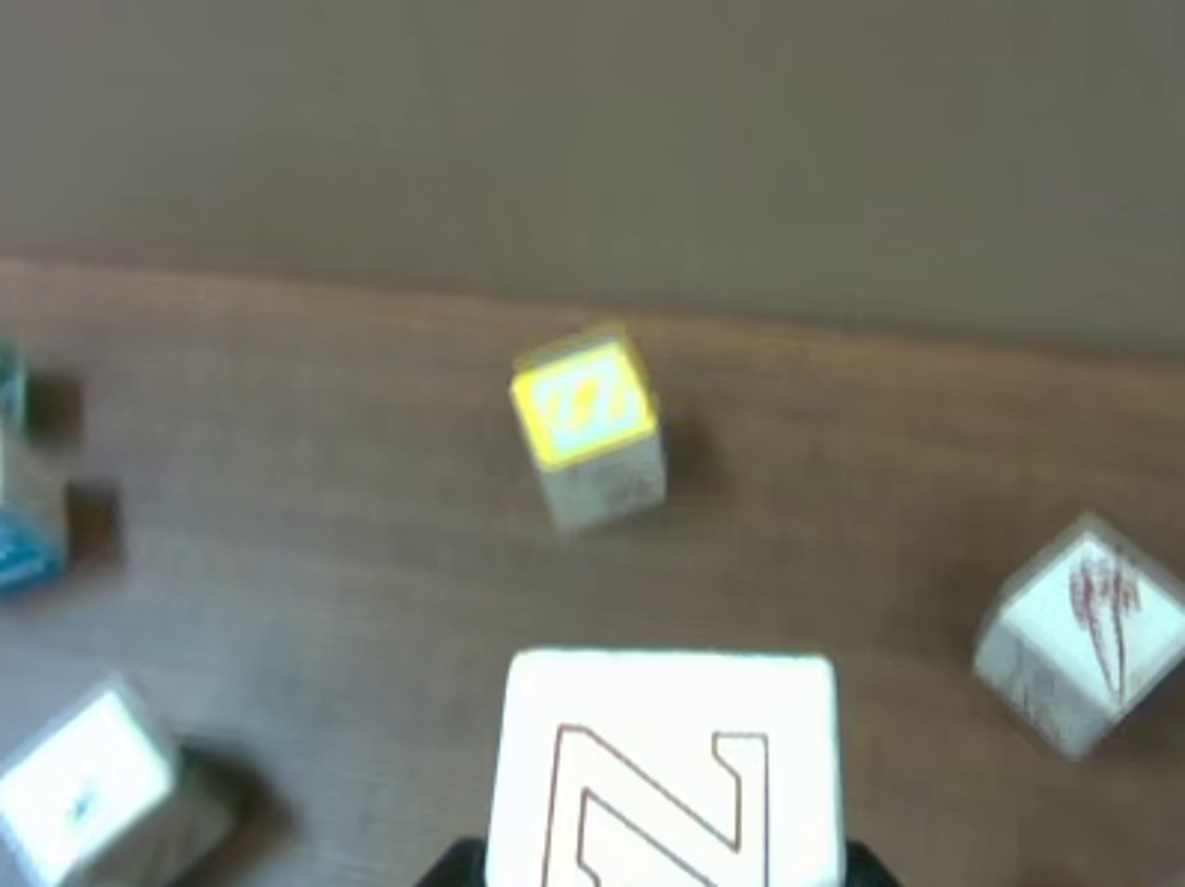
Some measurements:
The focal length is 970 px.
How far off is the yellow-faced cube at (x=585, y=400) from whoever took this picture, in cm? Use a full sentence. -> Seen from the camera, the yellow-faced cube at (x=585, y=400) lies at a depth of 23.3cm.
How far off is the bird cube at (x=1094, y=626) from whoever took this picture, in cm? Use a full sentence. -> Seen from the camera, the bird cube at (x=1094, y=626) lies at a depth of 19.6cm.
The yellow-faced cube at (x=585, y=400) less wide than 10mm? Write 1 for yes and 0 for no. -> 0
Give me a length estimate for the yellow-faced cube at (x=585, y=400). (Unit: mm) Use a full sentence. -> The actual length of the yellow-faced cube at (x=585, y=400) is close to 46mm.
